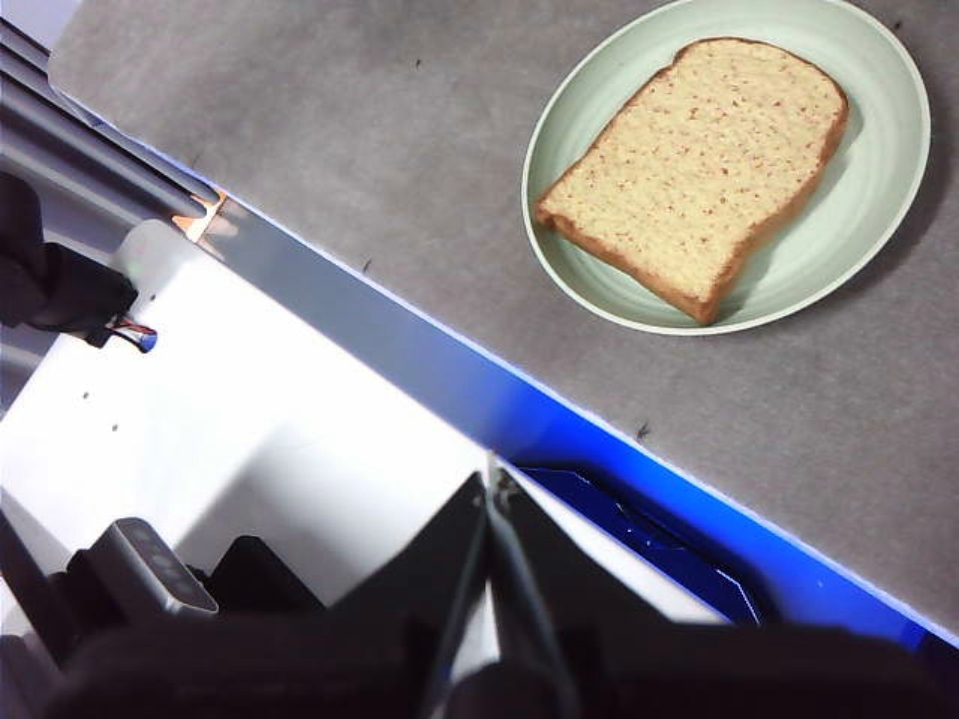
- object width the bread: 5.4 inches
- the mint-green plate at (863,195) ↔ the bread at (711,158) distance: 2.9 inches
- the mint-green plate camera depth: 12.7 inches
